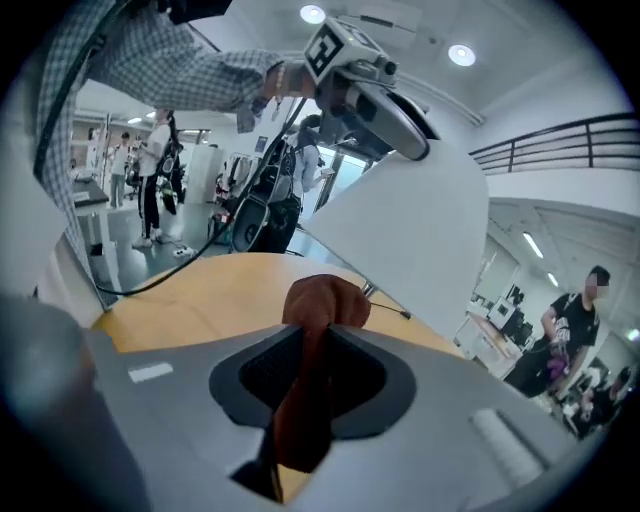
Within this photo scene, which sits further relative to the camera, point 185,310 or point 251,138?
point 251,138

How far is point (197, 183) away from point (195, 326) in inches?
174.96

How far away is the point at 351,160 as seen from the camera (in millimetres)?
3422

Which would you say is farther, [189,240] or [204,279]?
[189,240]

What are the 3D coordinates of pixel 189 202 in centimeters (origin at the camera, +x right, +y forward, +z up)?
(-322.4, 303.0, 122.4)

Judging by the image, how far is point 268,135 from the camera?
3222 millimetres

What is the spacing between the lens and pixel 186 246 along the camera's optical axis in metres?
1.487

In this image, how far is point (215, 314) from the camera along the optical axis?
24.5 cm

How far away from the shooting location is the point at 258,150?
331.6cm

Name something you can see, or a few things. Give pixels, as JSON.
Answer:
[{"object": "thin cord", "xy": [389, 309]}, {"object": "shade", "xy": [410, 230]}, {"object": "dark red cloth", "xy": [322, 304]}]

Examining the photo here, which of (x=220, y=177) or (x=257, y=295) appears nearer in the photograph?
(x=257, y=295)

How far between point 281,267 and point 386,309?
397 millimetres

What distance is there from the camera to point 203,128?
9.619 feet

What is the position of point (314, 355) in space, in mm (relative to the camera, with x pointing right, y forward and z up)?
(-2, 99, -78)

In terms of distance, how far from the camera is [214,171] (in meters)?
3.224

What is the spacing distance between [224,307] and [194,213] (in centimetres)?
335.5

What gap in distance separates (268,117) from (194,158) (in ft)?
7.164

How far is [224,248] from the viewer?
6.020 ft
